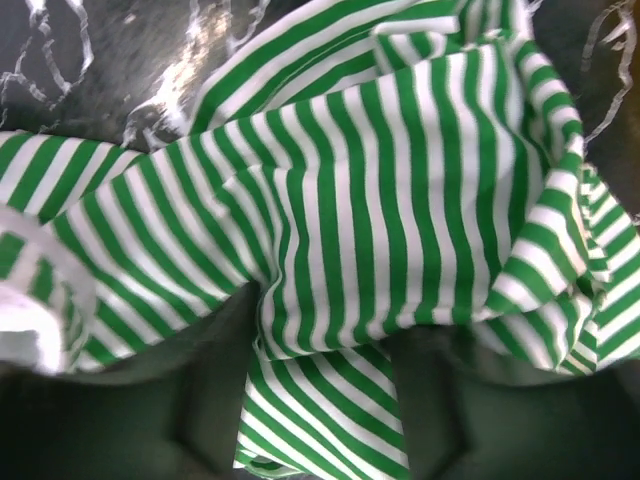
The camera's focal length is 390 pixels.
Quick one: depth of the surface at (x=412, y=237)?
Somewhere near 11.6 centimeters.
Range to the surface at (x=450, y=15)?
Estimated at 12.1 centimeters.
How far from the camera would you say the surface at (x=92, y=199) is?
Estimated at 13.0 centimeters.
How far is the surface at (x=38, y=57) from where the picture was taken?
About 13.0 centimeters from the camera.
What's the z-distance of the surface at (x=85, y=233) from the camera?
13.0 centimeters, roughly.
